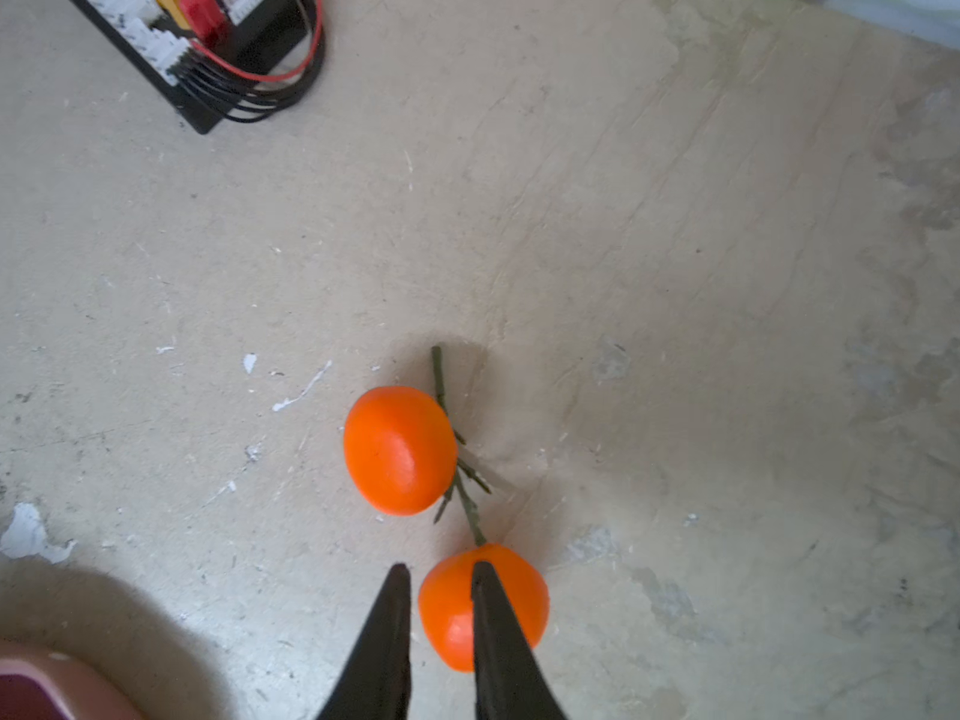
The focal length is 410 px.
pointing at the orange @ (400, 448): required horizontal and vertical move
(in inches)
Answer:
0.5 in left, then 0.2 in up
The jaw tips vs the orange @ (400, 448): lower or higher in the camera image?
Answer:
lower
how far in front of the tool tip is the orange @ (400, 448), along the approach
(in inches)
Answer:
about 1.7 in
